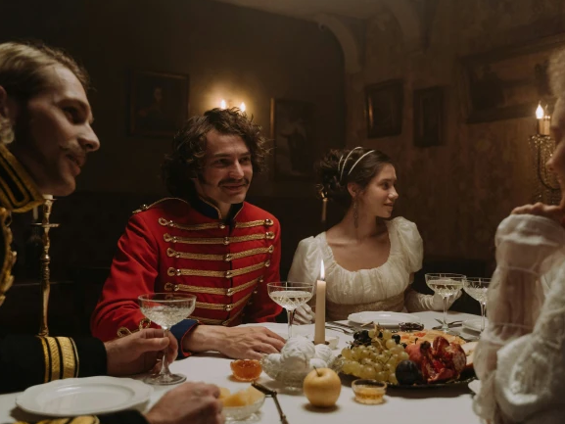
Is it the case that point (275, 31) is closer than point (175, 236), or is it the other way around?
point (175, 236)

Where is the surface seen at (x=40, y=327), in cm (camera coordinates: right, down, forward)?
(-112, 54, 262)

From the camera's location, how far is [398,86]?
6083mm

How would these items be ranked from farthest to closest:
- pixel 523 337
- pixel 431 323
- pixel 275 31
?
pixel 275 31 > pixel 431 323 > pixel 523 337

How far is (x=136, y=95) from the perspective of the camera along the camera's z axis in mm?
6000

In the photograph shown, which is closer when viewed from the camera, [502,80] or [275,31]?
[502,80]

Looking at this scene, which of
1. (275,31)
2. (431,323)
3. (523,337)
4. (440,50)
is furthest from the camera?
(275,31)

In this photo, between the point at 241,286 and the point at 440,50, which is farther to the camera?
the point at 440,50

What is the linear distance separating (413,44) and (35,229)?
4.15 metres

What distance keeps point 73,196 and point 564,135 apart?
17.3 ft

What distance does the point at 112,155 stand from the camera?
5897mm

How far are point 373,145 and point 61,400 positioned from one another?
559cm

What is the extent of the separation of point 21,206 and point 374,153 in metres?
2.60

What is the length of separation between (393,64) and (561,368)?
569cm

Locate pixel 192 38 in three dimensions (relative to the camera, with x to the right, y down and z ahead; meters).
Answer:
(-1.04, -2.00, 6.36)

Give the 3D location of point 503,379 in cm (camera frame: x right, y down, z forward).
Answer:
(40, 30, 100)

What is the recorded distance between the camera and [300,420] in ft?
4.04

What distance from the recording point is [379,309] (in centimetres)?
304

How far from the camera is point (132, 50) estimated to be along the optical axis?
237 inches

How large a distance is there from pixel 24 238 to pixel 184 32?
9.29 feet

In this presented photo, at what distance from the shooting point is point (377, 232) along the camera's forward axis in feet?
11.5

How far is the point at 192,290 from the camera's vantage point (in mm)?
2687

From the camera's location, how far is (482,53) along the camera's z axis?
509cm
